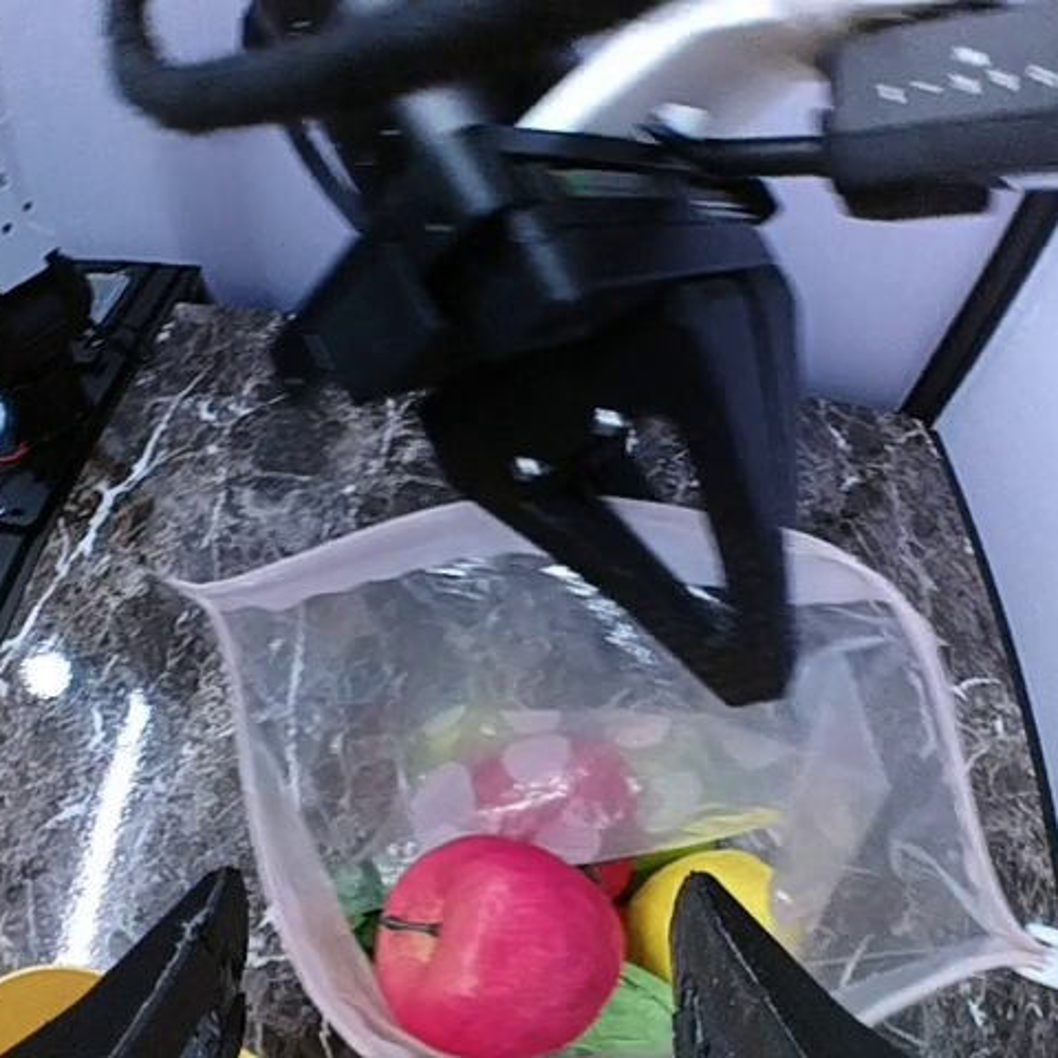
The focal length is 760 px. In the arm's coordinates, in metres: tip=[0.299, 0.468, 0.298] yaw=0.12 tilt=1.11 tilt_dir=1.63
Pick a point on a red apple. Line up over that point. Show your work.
Red apple: at (501, 946)
Going straight down, the gripper lands at: (408, 977)
Gap right in the picture ≈ 0.025 m
Gap up in the picture ≈ 0.008 m
Picture right, in the arm's axes = (cos(yaw), sin(yaw)) = (cos(0.12), sin(0.12)) = (0.993, 0.120)
Picture up, in the arm's axes = (-sin(yaw), cos(yaw)) = (-0.120, 0.993)
Move = gap right * picture right + gap up * picture up = 0.025 * (0.993, 0.120) + 0.008 * (-0.120, 0.993) = (0.024, 0.011) m
New position = tip + move = (0.299, 0.468) + (0.024, 0.011) = (0.323, 0.479) m
Distance to move = sqrt(0.024^2 + 0.011^2) = 0.026 m
Already lined up (within 0.02 m)? 0.026 >= 0.02, so no
